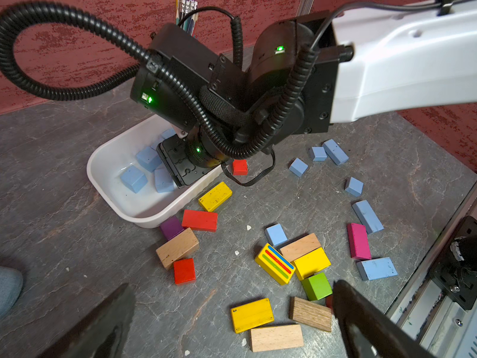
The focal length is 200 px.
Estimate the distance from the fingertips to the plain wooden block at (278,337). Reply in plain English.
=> The distance from the fingertips to the plain wooden block at (278,337) is 10.1 inches.
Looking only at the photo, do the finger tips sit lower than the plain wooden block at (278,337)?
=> No.
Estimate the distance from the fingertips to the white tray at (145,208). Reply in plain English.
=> The distance from the fingertips to the white tray at (145,208) is 12.2 inches.
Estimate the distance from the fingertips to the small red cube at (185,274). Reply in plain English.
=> The distance from the fingertips to the small red cube at (185,274) is 8.9 inches.
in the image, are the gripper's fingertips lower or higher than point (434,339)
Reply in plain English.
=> In the image, the gripper's fingertips appear higher than point (434,339).
